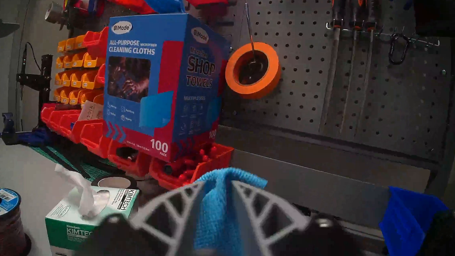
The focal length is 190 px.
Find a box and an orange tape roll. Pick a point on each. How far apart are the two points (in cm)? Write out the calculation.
Box: pixel (166, 60), depth ≈ 29.6 cm
Orange tape roll: pixel (253, 90), depth ≈ 38.7 cm
Offset across the image ≈ 15.3 cm
Depth offset = 38.7 - 29.6 = 9.1 cm
Distance = √(offset across the image² + depth offset²) = √(15.3² + 9.1²) = 17.8 cm
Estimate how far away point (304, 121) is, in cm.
39.9
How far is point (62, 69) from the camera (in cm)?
122.2
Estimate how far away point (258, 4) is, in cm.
42.7
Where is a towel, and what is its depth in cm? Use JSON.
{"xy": [217, 222], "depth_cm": 11.7}
